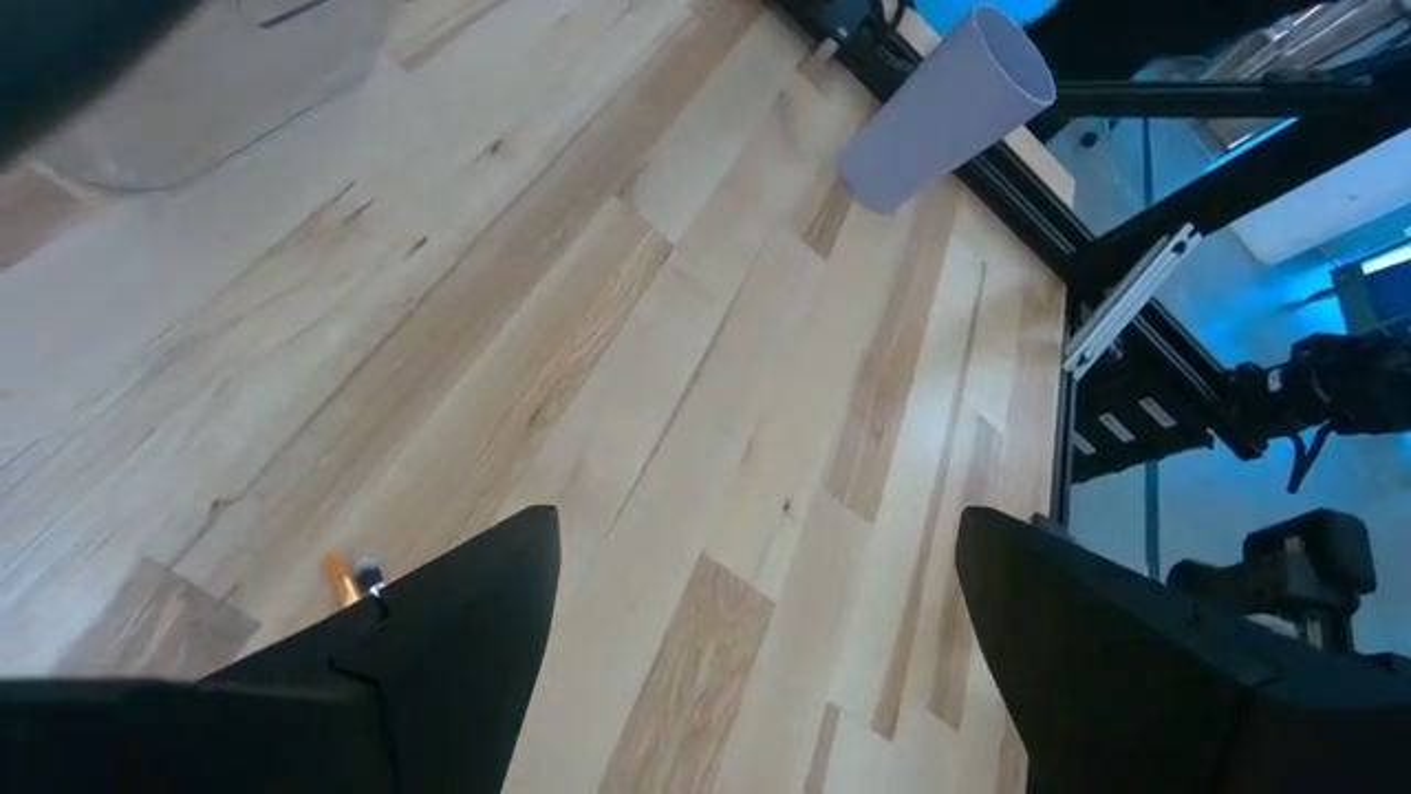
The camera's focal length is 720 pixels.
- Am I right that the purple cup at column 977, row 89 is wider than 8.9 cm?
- no
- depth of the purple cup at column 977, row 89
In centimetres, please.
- 43.3 cm
